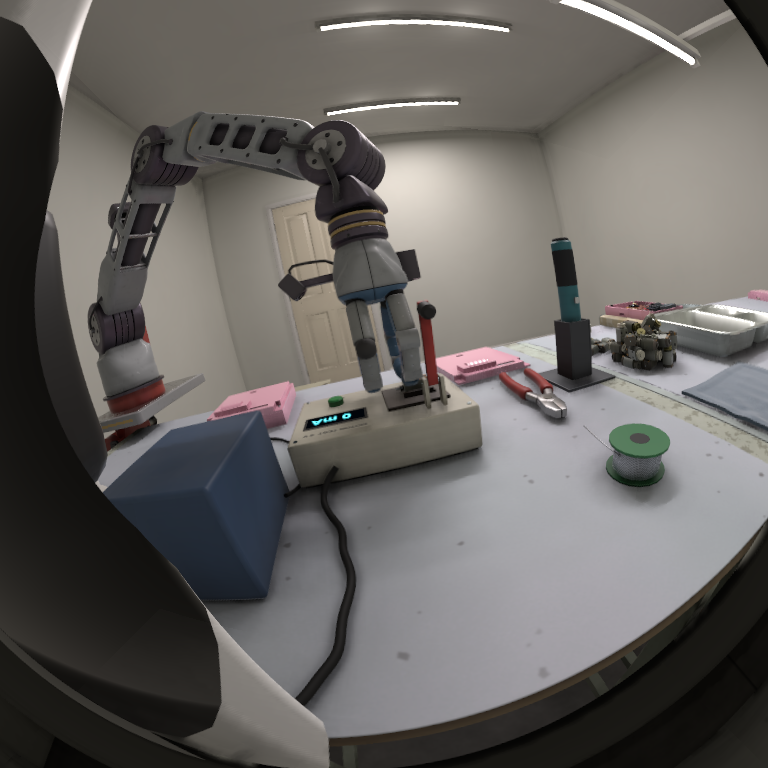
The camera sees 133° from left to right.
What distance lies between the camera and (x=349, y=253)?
290 mm

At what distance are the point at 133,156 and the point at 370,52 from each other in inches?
82.93

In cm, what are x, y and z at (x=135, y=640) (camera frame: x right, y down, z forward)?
(-2.0, 2.1, 1.6)

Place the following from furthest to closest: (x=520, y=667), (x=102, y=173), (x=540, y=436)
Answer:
(x=102, y=173)
(x=540, y=436)
(x=520, y=667)

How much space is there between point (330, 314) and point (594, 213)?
2966 millimetres

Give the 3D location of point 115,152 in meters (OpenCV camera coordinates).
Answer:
(-1.704, -1.469, 1.237)

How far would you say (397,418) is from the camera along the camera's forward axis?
30.2 cm

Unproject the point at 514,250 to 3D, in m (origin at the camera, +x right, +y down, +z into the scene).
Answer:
(1.442, -1.475, 3.273)

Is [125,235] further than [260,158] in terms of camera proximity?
Yes

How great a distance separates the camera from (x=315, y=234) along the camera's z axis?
3028 mm

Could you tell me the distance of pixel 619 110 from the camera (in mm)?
1664

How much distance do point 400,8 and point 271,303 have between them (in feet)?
9.20

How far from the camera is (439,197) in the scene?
10.002 feet

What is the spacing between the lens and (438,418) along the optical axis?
0.29m

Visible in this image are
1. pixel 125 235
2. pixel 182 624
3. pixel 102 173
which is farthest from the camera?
pixel 102 173

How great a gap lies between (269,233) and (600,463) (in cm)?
342.4

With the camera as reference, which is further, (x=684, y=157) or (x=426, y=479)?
(x=684, y=157)

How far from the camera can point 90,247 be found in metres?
1.14

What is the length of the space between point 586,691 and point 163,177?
54.20 inches

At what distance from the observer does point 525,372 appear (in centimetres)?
47.0

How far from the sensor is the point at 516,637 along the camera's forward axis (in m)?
0.12

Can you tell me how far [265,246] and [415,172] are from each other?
1721 millimetres

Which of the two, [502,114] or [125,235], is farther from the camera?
[502,114]
